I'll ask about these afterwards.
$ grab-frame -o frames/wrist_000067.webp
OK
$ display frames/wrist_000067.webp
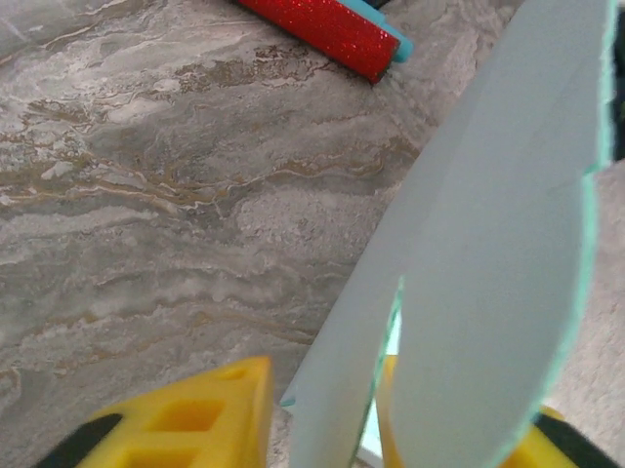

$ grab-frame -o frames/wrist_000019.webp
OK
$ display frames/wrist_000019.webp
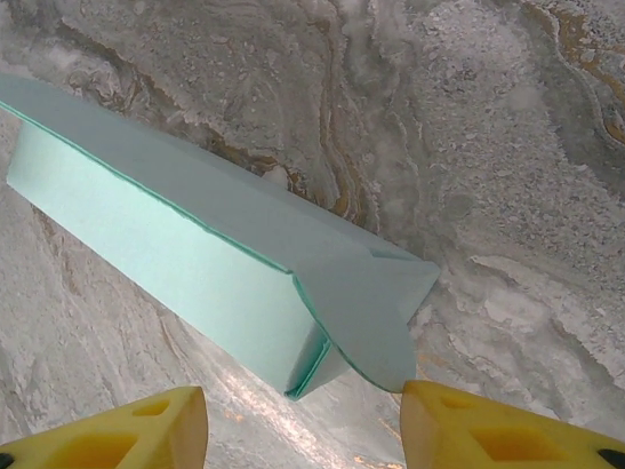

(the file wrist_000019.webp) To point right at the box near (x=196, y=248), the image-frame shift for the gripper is up.
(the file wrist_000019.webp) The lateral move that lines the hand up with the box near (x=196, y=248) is 0.030 meters to the left.
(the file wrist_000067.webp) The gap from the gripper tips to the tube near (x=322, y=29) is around 0.294 meters.
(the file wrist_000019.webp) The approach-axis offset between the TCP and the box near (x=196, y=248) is 0.044 meters.
